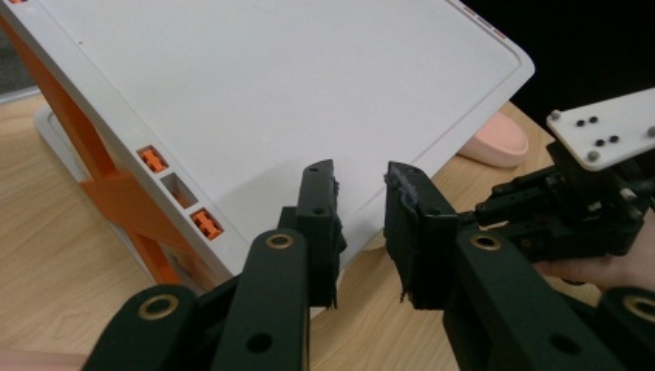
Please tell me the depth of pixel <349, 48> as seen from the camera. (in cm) Its depth is about 16.6 cm.
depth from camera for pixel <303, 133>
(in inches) The depth is 5.0 in.
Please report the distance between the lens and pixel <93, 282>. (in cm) Pixel <93, 282> sits about 22.7 cm away.
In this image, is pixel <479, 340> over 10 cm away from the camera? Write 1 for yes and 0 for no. 0
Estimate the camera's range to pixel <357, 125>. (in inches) Close to 5.5 in.
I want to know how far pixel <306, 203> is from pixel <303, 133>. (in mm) About 54 mm, straight-line.
